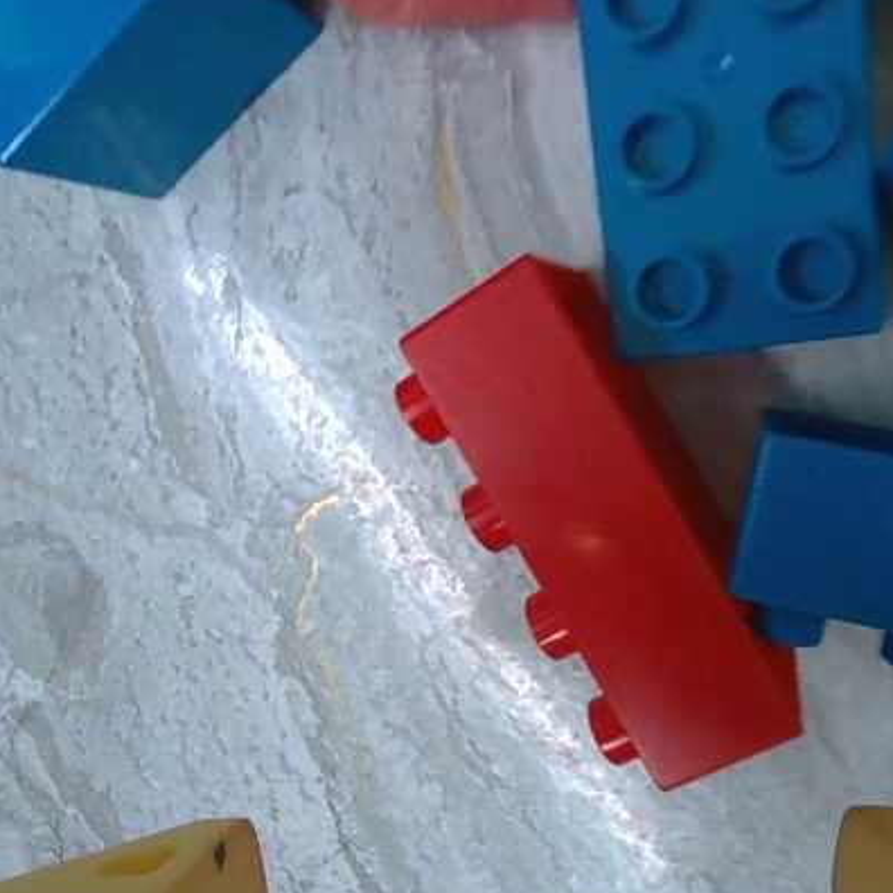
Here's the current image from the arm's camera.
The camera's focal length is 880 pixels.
### In a horizontally mirrored copy of this shot, the blue brick seen at (729,86) sits on which side of the long red lego seen at (594,488), right or left?
left

### If the robot pushed the blue brick seen at (729,86) sideways toward the long red lego seen at (594,488), would it push to the left or right, as seen by the camera?
left

### Reading the picture upward from its lower edge, which comes last, the blue brick seen at (729,86) or the long red lego seen at (594,488)?
the blue brick

